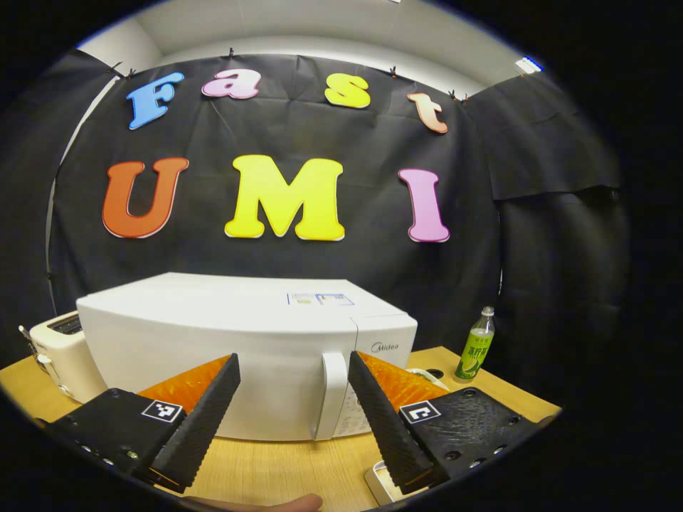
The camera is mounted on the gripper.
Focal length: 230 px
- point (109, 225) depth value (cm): 40.2
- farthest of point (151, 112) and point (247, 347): point (151, 112)
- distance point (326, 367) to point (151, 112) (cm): 97.6
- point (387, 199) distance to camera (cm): 68.5
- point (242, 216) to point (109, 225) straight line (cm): 44.0
